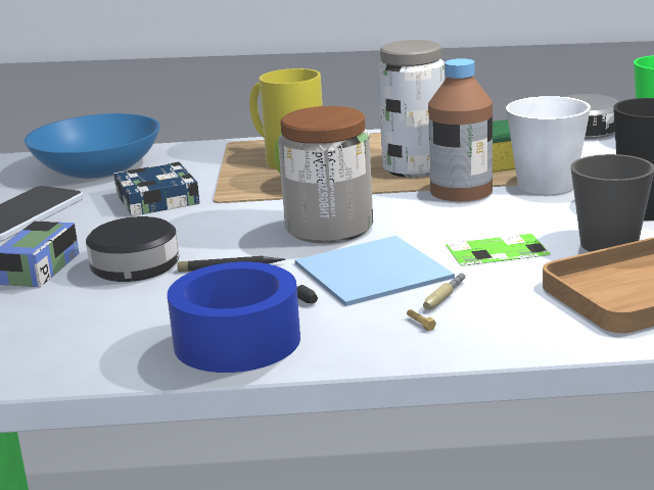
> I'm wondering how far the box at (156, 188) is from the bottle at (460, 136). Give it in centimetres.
About 33cm.
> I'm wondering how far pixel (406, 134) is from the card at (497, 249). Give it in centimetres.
About 23cm.
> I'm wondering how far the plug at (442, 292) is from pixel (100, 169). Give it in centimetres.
About 51cm.
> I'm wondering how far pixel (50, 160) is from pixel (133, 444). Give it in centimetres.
About 82cm.
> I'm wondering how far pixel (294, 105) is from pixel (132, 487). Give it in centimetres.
About 85cm.
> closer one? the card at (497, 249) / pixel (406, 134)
The card at (497, 249).
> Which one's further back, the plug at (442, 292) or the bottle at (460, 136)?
The bottle.
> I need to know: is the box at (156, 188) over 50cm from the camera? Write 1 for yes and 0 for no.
1
